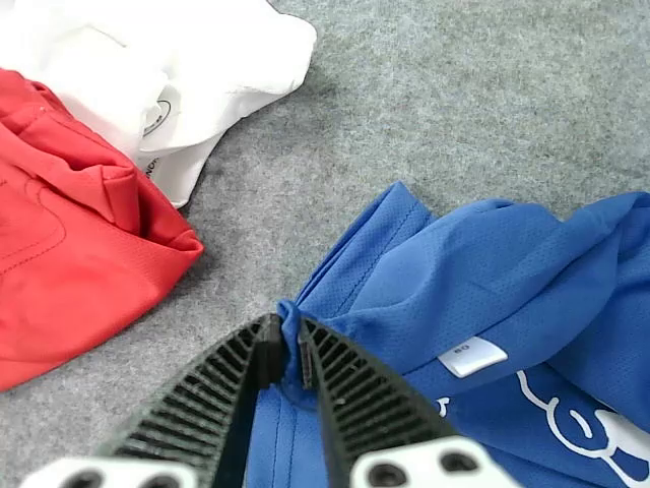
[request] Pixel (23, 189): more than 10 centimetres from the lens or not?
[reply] Yep.
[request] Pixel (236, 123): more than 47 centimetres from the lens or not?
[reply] Nope.
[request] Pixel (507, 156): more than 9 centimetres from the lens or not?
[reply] Yep.
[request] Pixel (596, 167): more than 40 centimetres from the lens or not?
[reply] Nope.
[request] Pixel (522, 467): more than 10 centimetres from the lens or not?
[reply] Yep.
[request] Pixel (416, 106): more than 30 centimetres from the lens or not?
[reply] Nope.
